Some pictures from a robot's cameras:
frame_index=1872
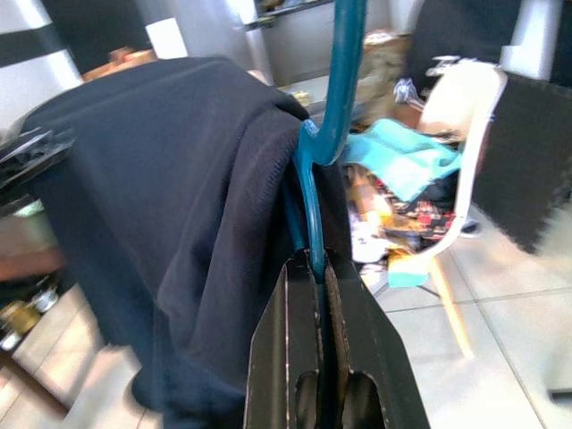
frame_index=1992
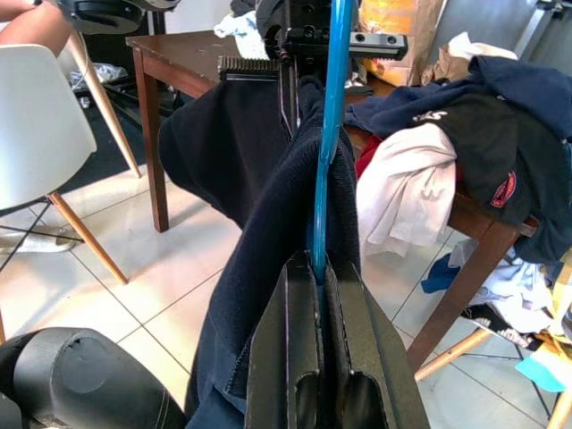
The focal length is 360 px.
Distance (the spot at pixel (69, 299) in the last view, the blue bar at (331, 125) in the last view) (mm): 1258
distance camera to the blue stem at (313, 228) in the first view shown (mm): 95
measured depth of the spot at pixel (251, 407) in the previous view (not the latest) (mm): 61
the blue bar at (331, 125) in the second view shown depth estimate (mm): 99
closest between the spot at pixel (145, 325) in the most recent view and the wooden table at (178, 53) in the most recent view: wooden table at (178, 53) in the most recent view
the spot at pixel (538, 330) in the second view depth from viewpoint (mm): 710
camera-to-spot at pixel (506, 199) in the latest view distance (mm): 527
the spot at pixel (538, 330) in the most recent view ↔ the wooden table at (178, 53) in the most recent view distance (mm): 984
